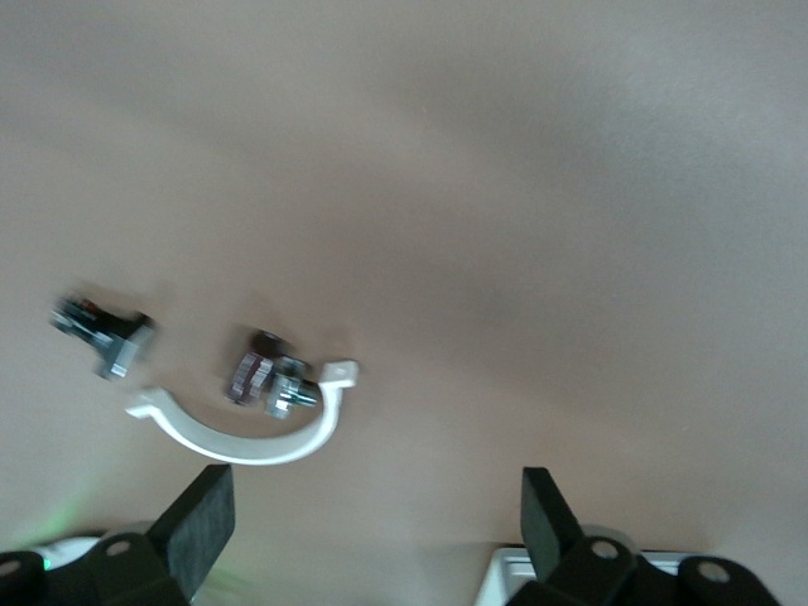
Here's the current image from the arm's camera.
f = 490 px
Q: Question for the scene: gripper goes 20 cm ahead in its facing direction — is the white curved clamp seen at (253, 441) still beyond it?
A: yes
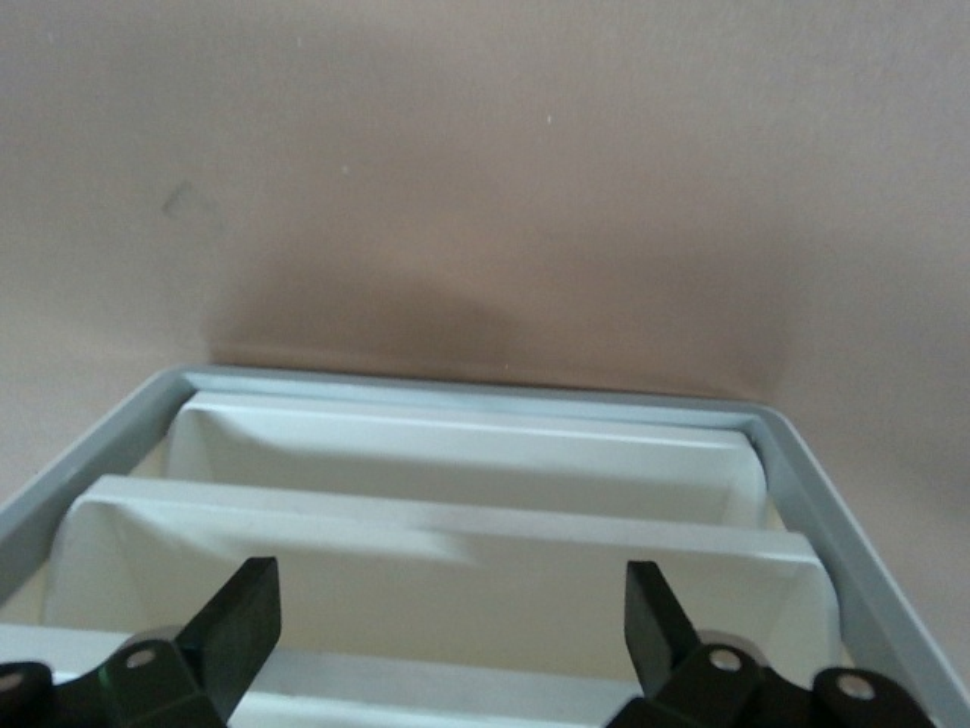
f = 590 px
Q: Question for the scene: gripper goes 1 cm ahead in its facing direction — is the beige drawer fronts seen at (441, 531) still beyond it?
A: yes
